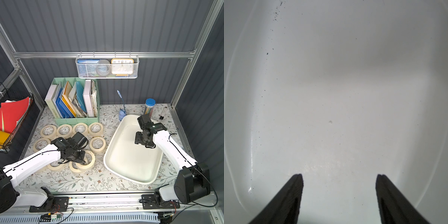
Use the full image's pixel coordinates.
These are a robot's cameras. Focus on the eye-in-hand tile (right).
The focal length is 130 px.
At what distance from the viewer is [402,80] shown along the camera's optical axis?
201 millimetres

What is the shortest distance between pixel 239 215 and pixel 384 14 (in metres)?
0.417

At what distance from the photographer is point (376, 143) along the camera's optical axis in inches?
8.60

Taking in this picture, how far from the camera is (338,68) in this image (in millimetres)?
210

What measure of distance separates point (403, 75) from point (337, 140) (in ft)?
0.493

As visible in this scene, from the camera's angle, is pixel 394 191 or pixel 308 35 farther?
pixel 308 35

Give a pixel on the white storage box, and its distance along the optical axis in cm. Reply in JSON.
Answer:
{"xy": [341, 87], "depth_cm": 21.3}

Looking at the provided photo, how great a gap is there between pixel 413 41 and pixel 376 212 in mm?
289

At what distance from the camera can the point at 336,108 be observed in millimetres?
218

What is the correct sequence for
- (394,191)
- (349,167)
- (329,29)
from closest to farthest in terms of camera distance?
(394,191)
(329,29)
(349,167)

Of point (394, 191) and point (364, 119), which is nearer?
point (394, 191)

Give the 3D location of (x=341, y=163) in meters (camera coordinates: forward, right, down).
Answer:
(0.231, 0.011, 0.088)

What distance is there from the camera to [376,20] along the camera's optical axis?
0.638 feet

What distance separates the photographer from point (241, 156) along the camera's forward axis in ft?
0.817

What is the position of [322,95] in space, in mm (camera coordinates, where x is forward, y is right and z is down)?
(218, -23, -27)

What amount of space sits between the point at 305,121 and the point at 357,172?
129mm

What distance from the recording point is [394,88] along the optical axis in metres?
0.203

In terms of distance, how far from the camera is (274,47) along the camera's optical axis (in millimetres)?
219
